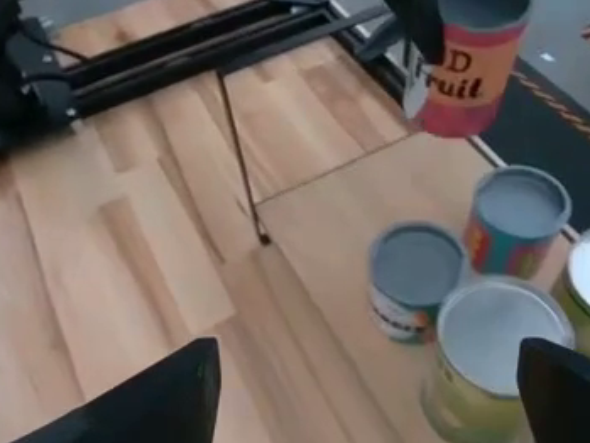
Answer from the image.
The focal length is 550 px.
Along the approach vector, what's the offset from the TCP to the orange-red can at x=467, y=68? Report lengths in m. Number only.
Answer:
0.238
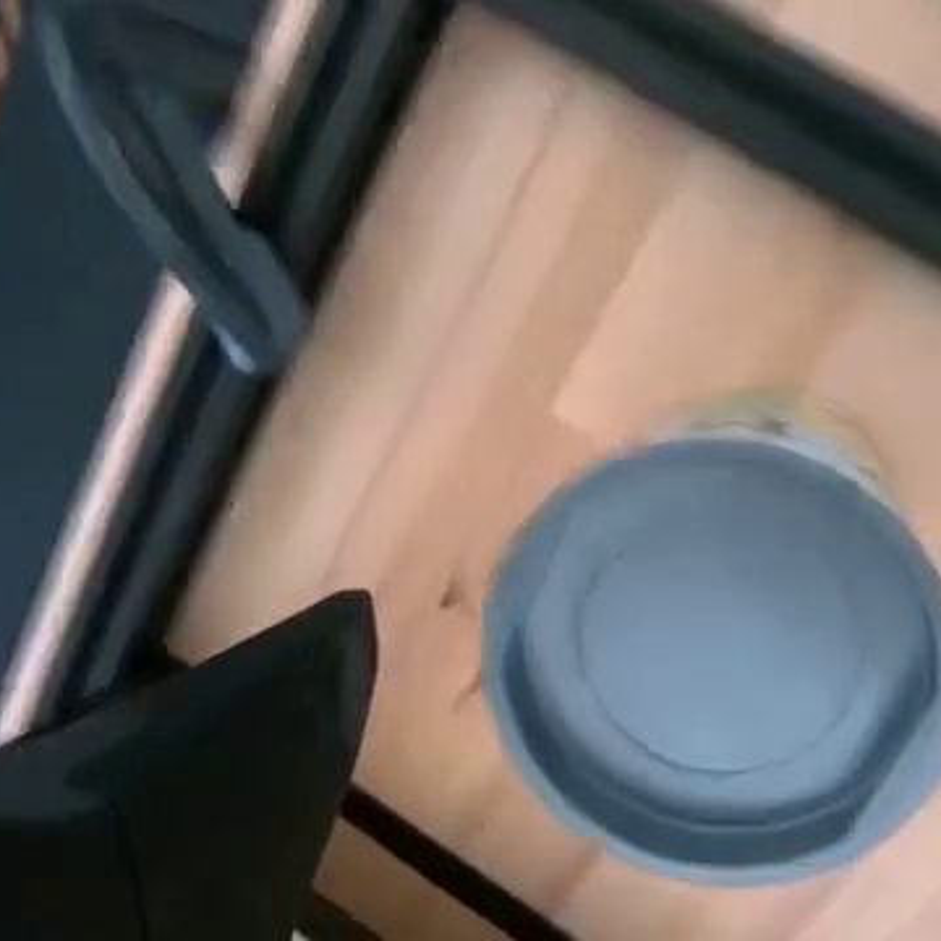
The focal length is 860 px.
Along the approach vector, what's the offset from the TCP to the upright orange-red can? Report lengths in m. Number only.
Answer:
0.011
